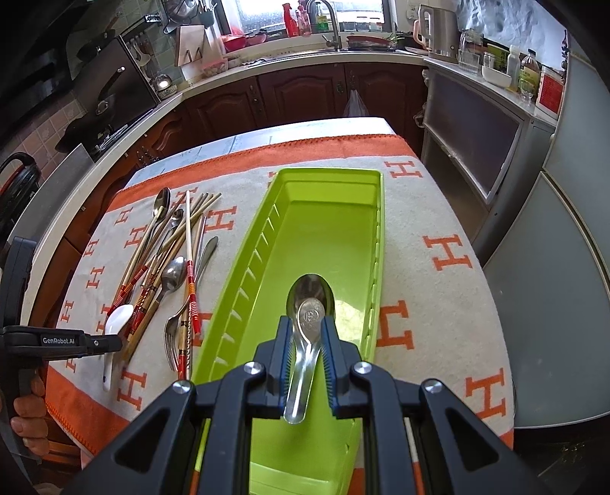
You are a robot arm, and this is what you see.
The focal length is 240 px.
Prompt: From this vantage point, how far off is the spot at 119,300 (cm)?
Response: 23.1cm.

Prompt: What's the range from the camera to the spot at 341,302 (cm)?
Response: 20.1cm.

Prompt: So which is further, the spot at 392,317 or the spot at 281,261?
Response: The spot at 281,261.

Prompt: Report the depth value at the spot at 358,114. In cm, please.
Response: 84.5cm.

